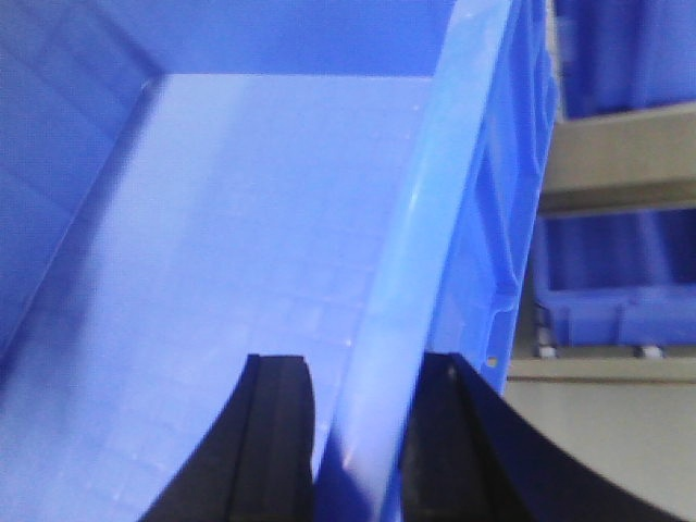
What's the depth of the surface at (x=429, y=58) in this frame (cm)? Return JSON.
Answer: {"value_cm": 31.5}
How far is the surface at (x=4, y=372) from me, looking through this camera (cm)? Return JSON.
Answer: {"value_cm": 34.5}
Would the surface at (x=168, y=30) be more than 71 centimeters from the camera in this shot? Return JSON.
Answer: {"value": false}
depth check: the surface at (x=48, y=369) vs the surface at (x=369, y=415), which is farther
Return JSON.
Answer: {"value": "surface at (x=48, y=369)"}
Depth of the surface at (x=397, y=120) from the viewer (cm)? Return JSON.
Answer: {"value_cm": 32.6}
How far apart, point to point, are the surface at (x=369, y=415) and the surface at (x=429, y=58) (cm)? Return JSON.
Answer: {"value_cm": 25.7}
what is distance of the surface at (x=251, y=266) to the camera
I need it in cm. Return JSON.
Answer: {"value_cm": 32.2}
